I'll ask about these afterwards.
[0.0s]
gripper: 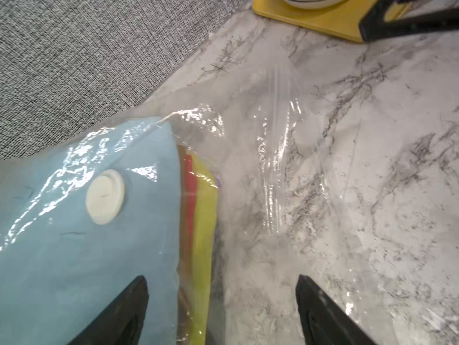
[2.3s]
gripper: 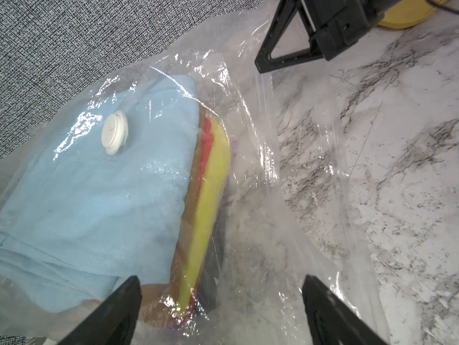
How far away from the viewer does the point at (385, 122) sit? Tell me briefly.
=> It's 296 mm away.
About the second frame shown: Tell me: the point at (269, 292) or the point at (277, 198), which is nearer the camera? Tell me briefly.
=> Looks like the point at (269, 292).
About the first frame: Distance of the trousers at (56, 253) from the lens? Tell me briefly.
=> Roughly 178 mm from the viewpoint.
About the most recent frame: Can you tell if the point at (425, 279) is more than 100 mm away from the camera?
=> Yes
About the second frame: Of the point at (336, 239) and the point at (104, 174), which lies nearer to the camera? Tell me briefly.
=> I'd say the point at (104, 174).
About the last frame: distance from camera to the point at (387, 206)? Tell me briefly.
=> It's about 254 mm away.
